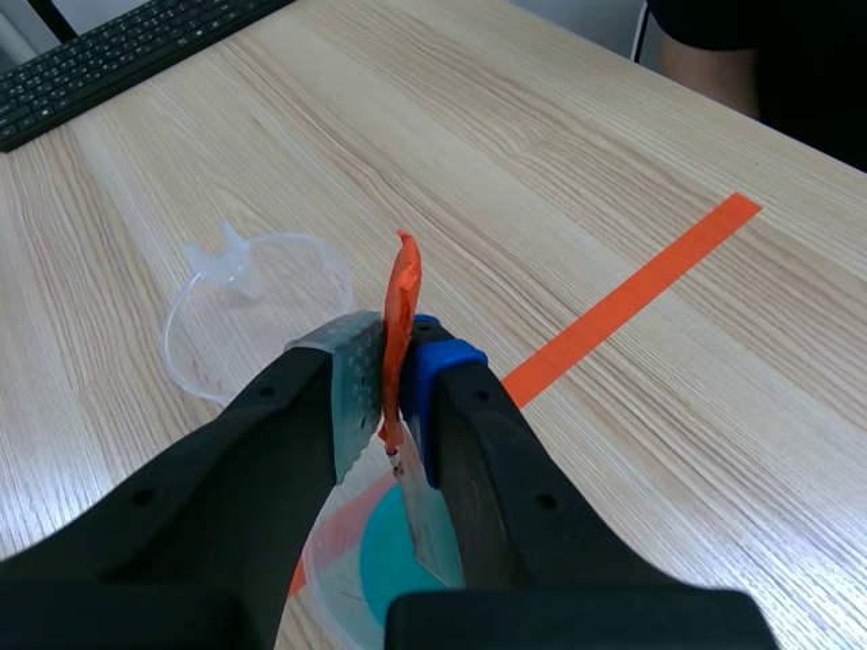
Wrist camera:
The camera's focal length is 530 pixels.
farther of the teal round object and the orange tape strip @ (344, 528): The orange tape strip
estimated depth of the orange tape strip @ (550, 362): 305mm
